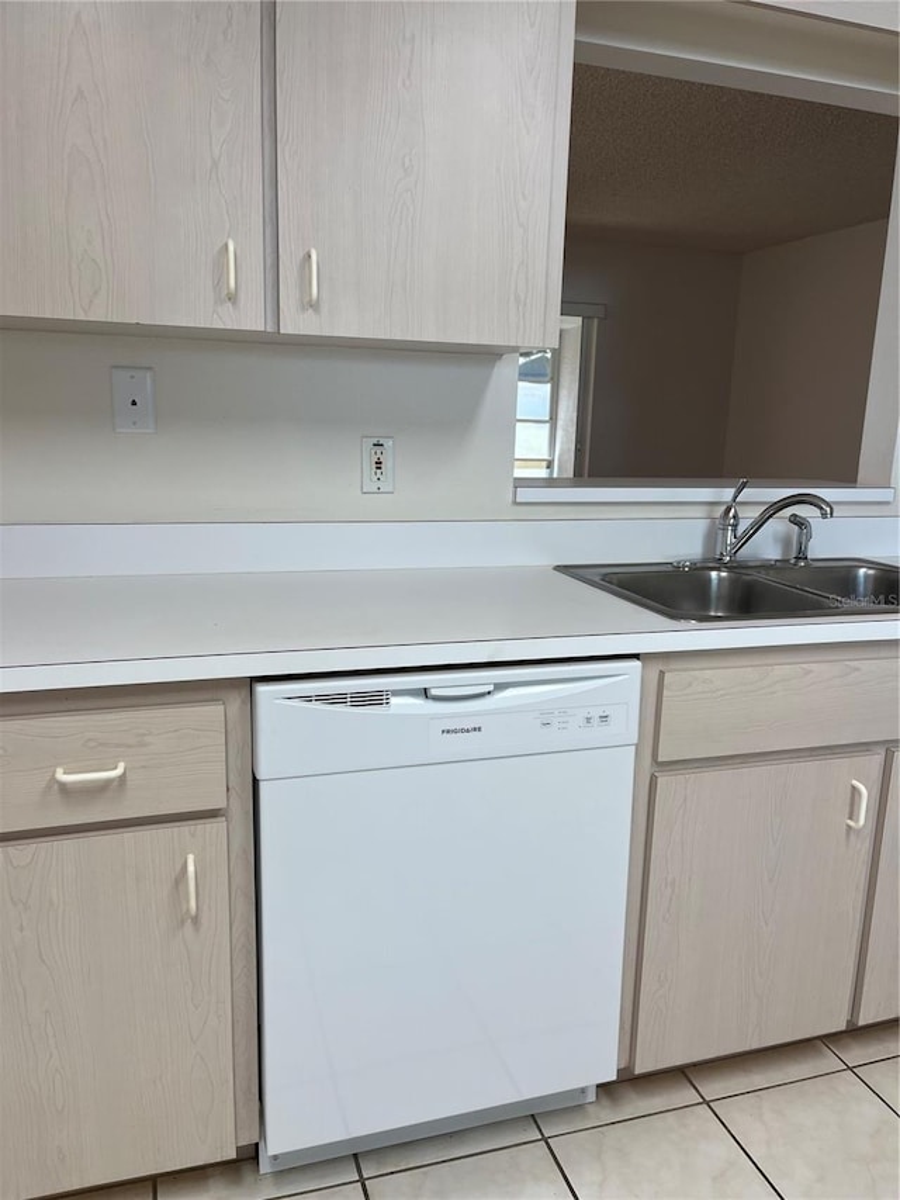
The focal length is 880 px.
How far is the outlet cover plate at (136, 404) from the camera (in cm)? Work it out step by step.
Edges: (132, 367), (134, 433)
True span ≈ 12.4 cm
Span in pixels = sqrt((134 - 132)^2 + (433 - 367)^2) = 66 px
Distance from the camera = focal length * true span / span in pixels = 880 * 12.4 / 66 = 165.3 cm
